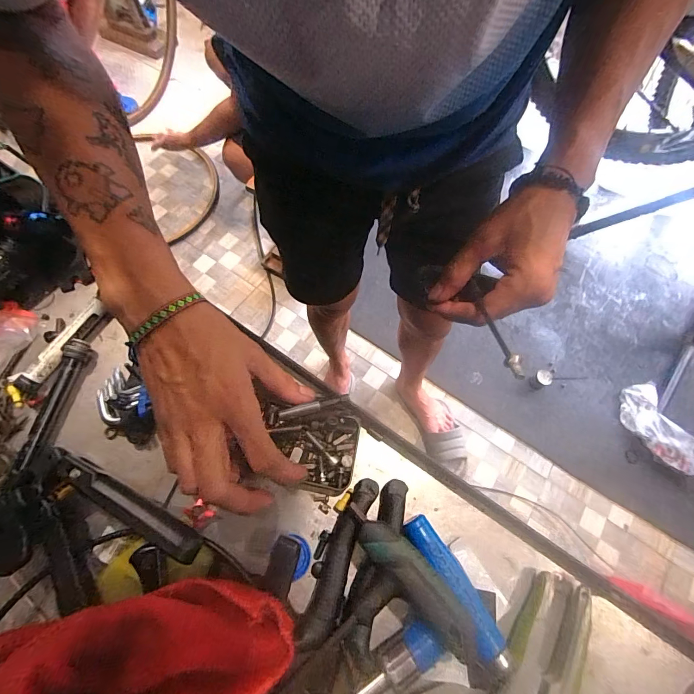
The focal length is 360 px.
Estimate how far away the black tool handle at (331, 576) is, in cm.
26.2
